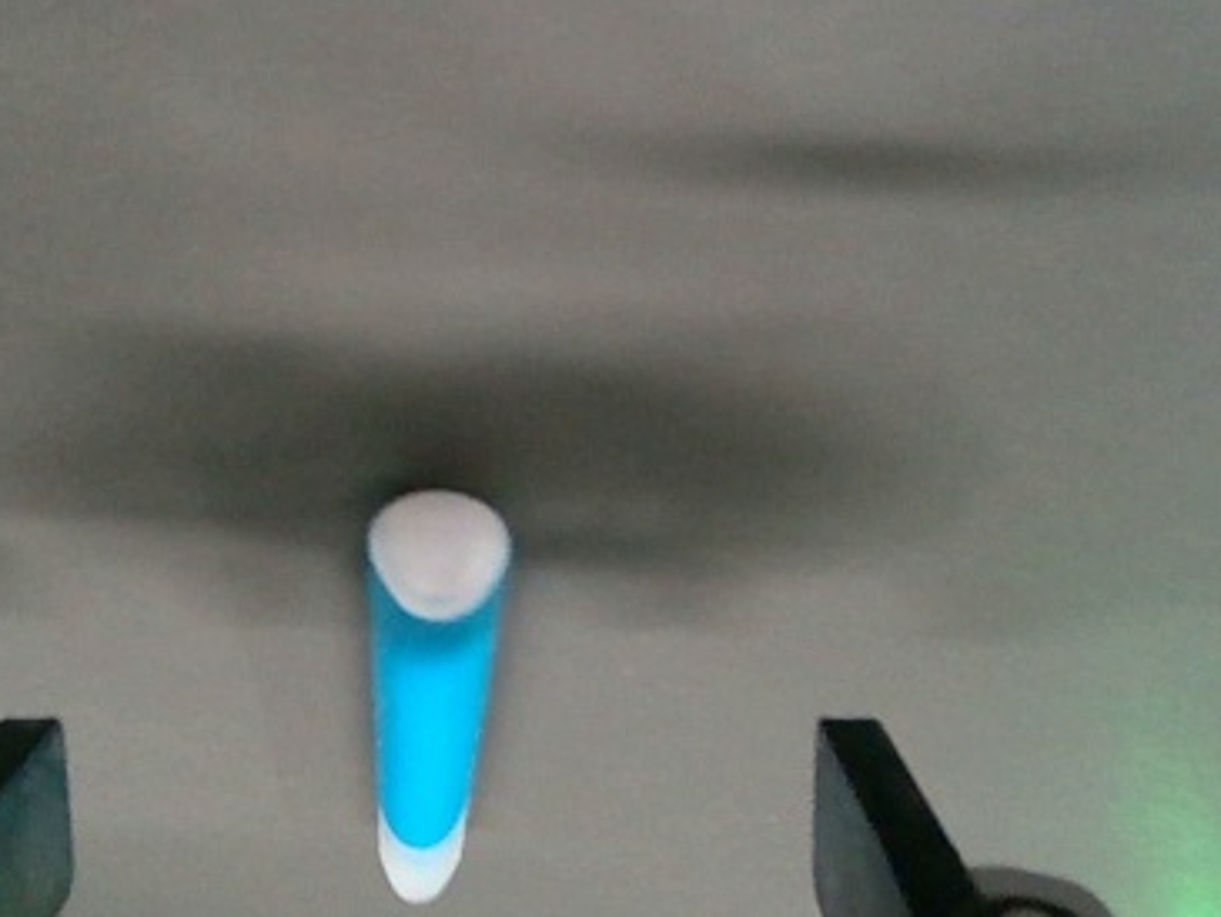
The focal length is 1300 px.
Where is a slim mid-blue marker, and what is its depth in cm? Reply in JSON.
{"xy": [436, 547], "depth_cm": 14.2}
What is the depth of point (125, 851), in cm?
26.4
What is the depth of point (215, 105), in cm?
9.9
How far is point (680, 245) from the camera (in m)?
0.110
